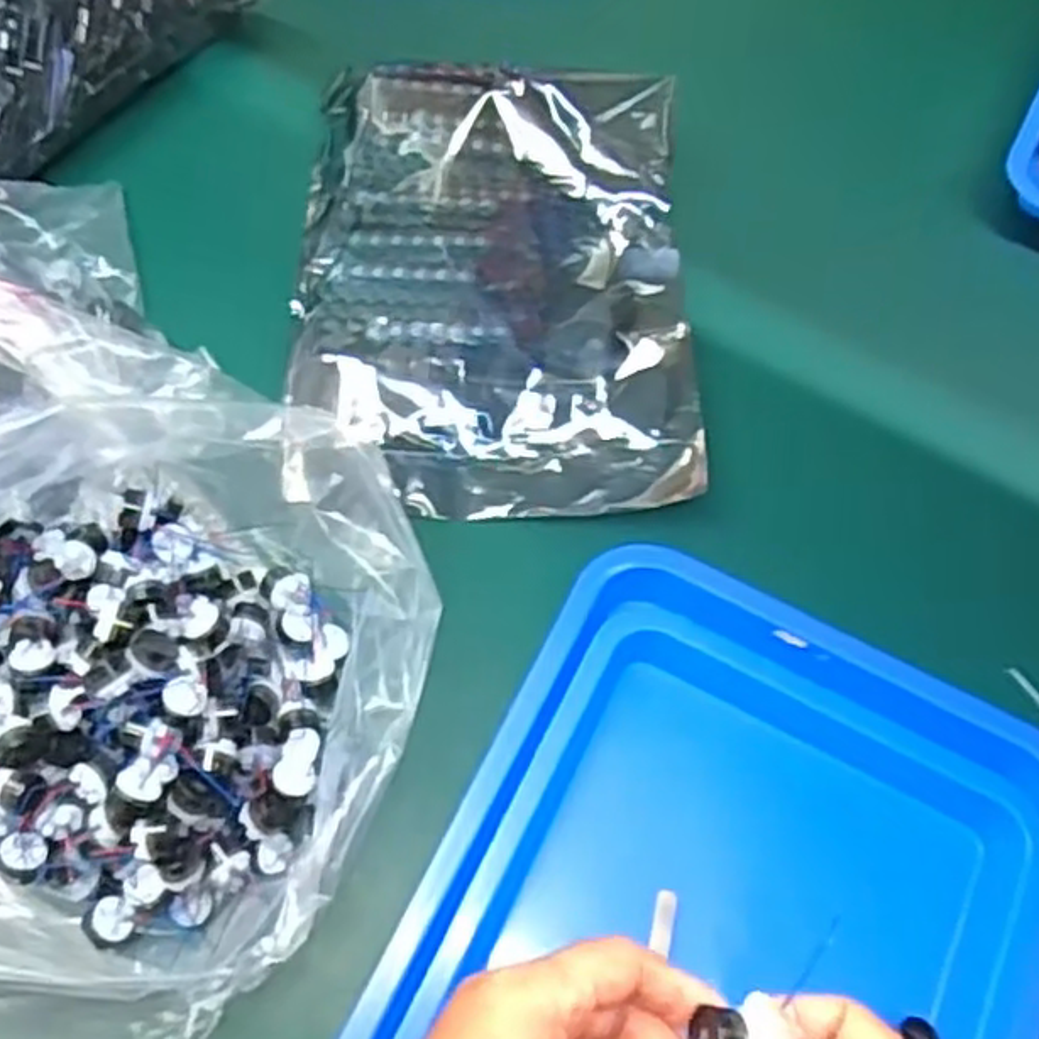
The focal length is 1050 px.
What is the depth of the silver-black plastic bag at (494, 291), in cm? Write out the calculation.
Opposite edges: (494, 67), (494, 518)
Real size ≈ 30.1 cm
Apparent size = 518 − 67 = 451 px
Distance from the camera = focal length × real size / apparent size = 1050 × 30.1 / 451 = 70.1 cm
